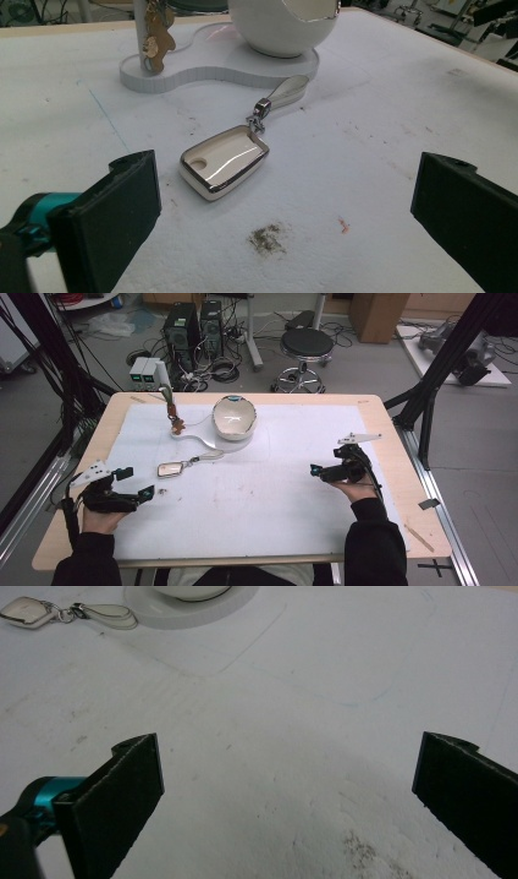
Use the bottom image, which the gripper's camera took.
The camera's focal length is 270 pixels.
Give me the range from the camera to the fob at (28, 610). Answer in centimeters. About 32.3 centimeters
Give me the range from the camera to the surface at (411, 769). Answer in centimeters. About 17.1 centimeters
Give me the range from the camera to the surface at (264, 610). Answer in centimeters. About 28.2 centimeters
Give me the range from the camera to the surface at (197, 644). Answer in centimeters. About 26.5 centimeters
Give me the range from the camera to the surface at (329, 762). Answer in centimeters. About 18.0 centimeters
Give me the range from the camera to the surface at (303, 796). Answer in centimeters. About 17.0 centimeters
